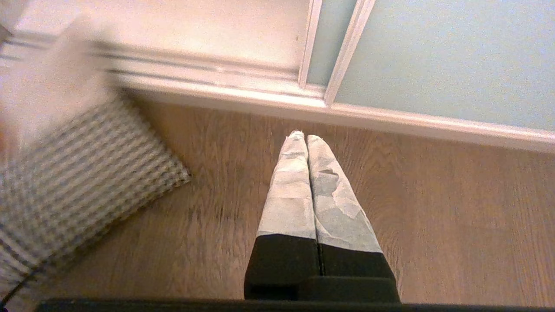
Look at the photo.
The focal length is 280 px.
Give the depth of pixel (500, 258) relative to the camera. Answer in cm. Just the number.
65.3
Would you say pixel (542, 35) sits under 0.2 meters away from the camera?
No
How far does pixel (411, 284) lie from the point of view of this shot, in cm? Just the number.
62.5
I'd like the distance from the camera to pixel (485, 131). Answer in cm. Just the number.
67.5
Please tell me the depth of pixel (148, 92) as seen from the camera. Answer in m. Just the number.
0.699
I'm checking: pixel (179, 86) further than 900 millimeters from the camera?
No
